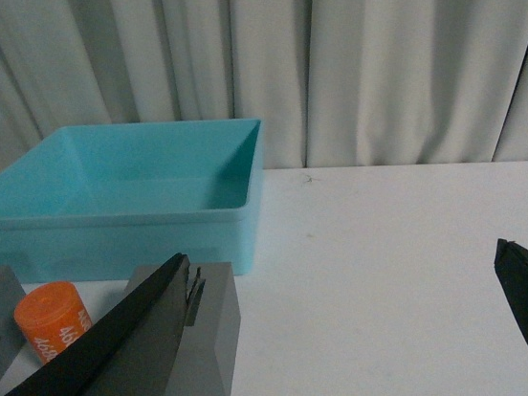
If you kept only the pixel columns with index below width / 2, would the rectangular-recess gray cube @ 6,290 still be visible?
yes
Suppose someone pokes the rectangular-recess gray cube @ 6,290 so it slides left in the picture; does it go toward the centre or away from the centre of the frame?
away from the centre
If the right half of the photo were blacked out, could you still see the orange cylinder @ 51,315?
yes
